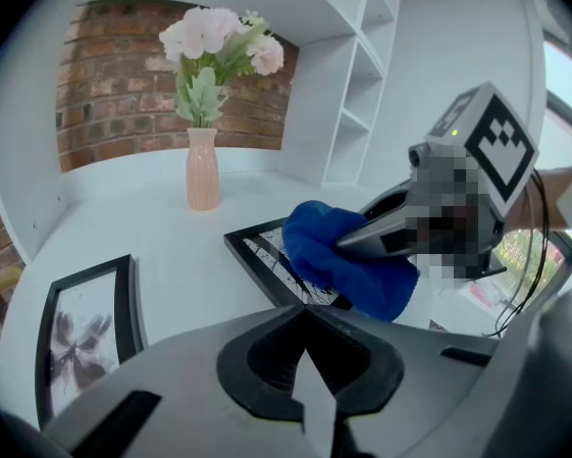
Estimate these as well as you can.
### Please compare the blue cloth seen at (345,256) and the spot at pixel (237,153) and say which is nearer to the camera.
the blue cloth seen at (345,256)

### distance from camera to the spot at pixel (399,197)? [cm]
about 13.2 cm

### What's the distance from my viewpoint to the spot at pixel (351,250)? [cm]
about 13.6 cm

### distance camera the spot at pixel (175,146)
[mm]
about 395 mm

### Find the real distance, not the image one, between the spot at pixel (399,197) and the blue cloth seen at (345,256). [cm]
about 8.4 cm

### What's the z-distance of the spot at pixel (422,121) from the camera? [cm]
about 55.7 cm

